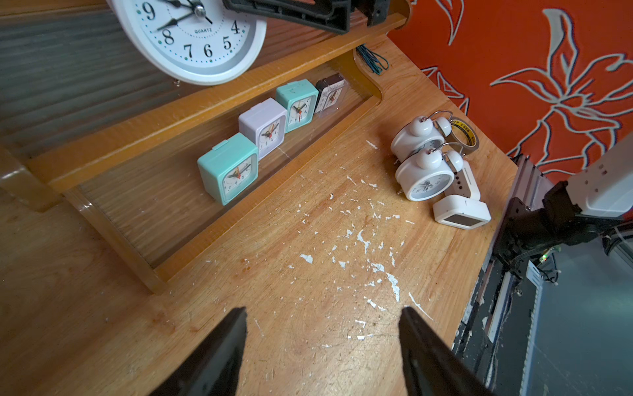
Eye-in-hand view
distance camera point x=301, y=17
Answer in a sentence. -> From where the picture was taken, point x=301, y=17 is about 151 millimeters away.
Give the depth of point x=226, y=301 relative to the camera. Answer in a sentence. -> Point x=226, y=301 lies at roughly 250 millimeters from the camera.
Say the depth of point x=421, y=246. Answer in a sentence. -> The image puts point x=421, y=246 at a depth of 378 millimeters.
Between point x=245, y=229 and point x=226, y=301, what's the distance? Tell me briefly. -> Straight-line distance, point x=245, y=229 to point x=226, y=301: 81 millimeters.
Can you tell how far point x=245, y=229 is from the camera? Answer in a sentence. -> Point x=245, y=229 appears at a camera distance of 289 millimeters.
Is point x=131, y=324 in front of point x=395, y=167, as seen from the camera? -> yes
